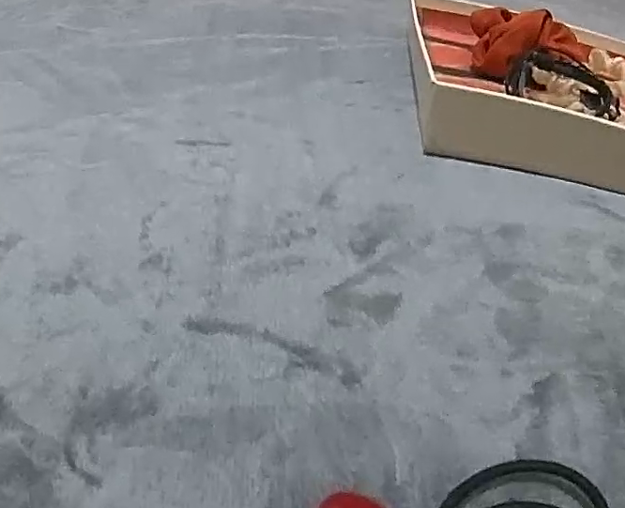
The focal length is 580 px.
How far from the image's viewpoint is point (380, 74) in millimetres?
345

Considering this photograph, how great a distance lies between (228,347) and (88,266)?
0.064m

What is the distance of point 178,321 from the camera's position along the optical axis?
0.542 feet

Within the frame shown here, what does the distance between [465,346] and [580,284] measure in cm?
5.9

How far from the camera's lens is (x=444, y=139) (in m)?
0.253

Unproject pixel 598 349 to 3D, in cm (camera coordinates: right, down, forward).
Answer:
(8.9, 2.6, 16.2)

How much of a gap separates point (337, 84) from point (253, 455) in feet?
0.806

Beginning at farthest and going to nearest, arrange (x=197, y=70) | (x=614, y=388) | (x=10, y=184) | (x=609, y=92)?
(x=197, y=70), (x=609, y=92), (x=10, y=184), (x=614, y=388)

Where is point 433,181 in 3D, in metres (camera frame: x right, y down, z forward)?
(0.049, -0.031, 0.237)

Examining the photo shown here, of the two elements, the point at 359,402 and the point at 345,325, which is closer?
the point at 359,402

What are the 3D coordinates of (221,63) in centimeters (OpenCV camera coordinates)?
(-5.6, -12.3, 35.3)

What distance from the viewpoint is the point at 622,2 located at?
879 mm

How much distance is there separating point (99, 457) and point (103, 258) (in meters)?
0.080

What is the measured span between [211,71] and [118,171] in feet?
0.425

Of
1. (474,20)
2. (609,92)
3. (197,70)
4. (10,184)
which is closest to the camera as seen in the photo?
(10,184)

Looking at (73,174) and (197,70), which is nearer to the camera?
(73,174)

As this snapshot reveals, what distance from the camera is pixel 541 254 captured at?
0.657ft

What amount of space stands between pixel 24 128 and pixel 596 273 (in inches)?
11.02

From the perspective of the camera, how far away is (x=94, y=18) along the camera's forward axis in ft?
1.576

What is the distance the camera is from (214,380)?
0.487 ft

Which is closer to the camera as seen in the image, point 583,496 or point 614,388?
point 583,496

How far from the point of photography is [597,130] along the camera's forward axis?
0.773 ft

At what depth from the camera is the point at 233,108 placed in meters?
0.292
